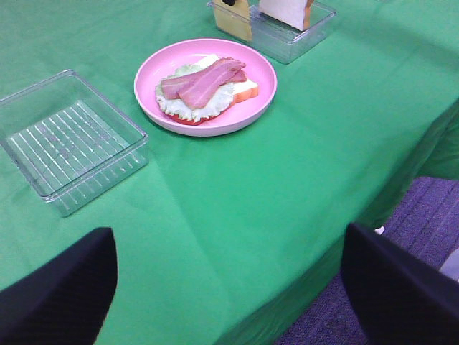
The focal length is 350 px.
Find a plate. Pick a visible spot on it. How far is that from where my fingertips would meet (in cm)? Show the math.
Where the fingertips would meet: pixel (227, 250), depth ~ 12.1 cm
Plate: pixel (168, 59), depth ~ 57.6 cm
Ahead = object depth - fingertip depth = 57.6 - 12.1 = 45.5 cm
Right of the fingertips ~ -9.7 cm
Down from the fingertips ~ -19.0 cm
Total distance = sqrt(ahead**2 + right**2 + down**2) = sqrt(45.5**2 + (-9.7)**2 + (-19.0)**2) = 50.3 cm
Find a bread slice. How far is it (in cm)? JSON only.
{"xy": [294, 12], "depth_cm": 65.1}
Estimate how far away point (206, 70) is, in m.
0.530
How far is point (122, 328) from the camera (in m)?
0.334
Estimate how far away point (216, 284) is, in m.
0.361
